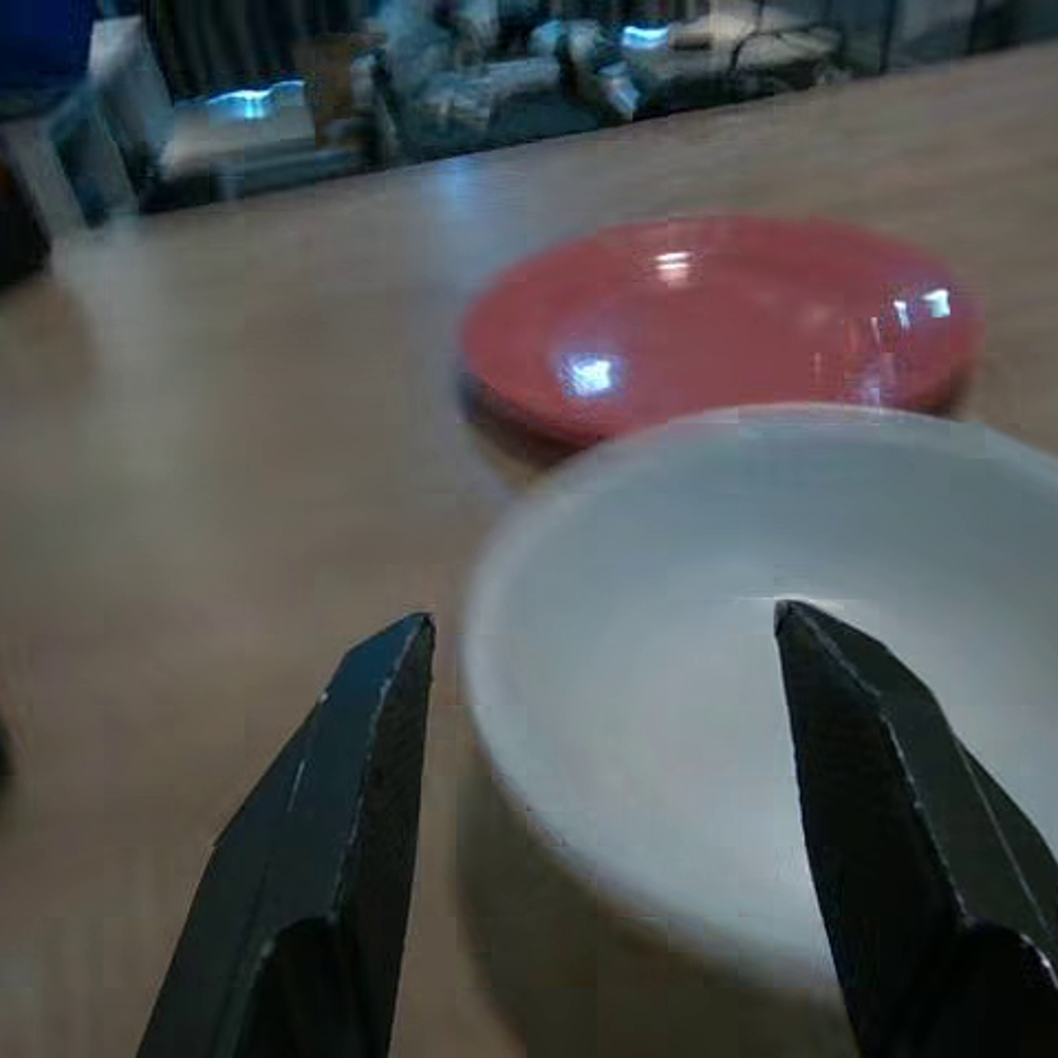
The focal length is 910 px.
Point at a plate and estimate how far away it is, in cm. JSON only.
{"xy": [642, 325], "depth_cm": 39.5}
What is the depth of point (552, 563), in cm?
22.0
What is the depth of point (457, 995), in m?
0.18
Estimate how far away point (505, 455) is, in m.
0.33
